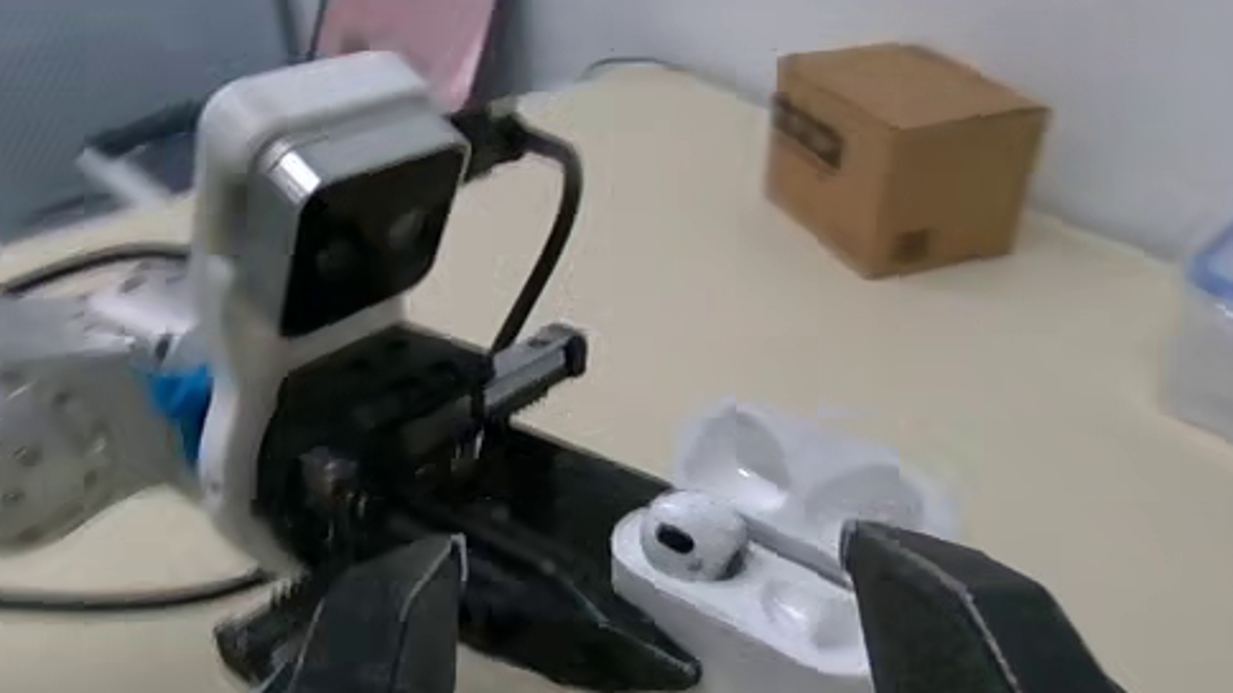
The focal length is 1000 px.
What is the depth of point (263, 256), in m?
0.192
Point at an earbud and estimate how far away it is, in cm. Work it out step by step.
Position in the image: (694, 536)
Opposite edges: (643, 536), (747, 536)
Size in pixels = 747 - 643 = 104 px
True size ≈ 1.7 cm
Depth = focal length · true size / size in pixels = 1000 · 1.7 / 104 = 16.3 cm
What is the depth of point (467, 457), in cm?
22.9
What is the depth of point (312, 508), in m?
0.217
